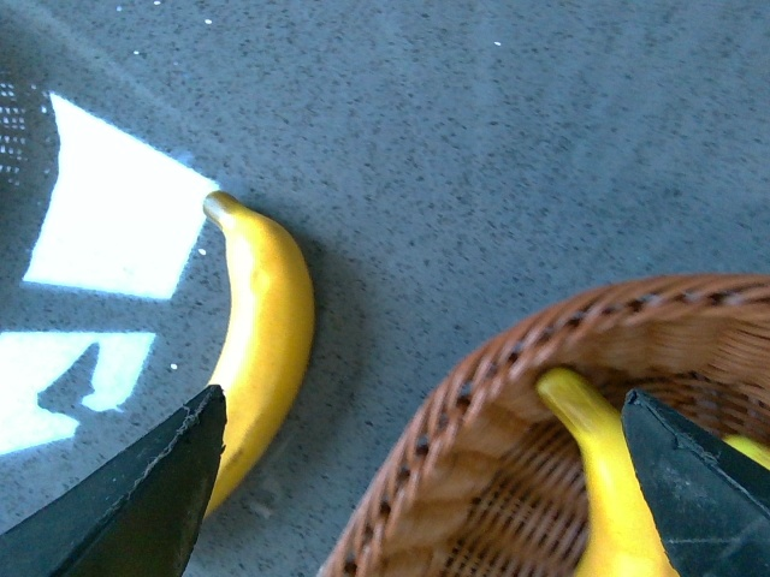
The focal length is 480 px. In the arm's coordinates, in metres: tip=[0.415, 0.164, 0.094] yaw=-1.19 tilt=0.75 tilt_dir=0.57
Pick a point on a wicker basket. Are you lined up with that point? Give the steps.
Wicker basket: pixel (477, 493)
Going straight down, the gripper lands at: (442, 399)
Error right in the picture: about 0.013 m
Error up in the picture: about -0.042 m
Picture right, in the arm's axes = (cos(yaw), sin(yaw)) = (cos(-1.19), sin(-1.19)) = (0.372, -0.928)
Picture up, in the arm's axes = (-sin(yaw), cos(yaw)) = (0.928, 0.372)
Move = error right * picture right + error up * picture up = 0.013 * (0.372, -0.928) + (-0.042) * (0.928, 0.372) = (-0.034, -0.028) m
Goal = tip + move = (0.415, 0.164) + (-0.034, -0.028) = (0.381, 0.136) m
Distance to move = sqrt((-0.034)^2 + (-0.028)^2) = 0.044 m
Lined up (within 0.02 m)? 0.044 >= 0.02, so no
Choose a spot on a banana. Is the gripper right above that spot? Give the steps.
Banana: pixel (266, 349)
Going straight down, the gripper lands at: (442, 399)
Error right in the picture: about -0.082 m
Error up in the picture: about 0.022 m
Picture right, in the arm's axes = (cos(yaw), sin(yaw)) = (cos(-1.19), sin(-1.19)) = (0.372, -0.928)
Picture up, in the arm's axes = (-sin(yaw), cos(yaw)) = (0.928, 0.372)
Move = error right * picture right + error up * picture up = -0.082 * (0.372, -0.928) + 0.022 * (0.928, 0.372) = (-0.010, 0.084) m
Goal = tip + move = (0.415, 0.164) + (-0.010, 0.084) = (0.405, 0.248) m
Distance to move = sqrt((-0.010)^2 + 0.084^2) = 0.085 m
Lined up (within 0.02 m)? 0.085 >= 0.02, so no
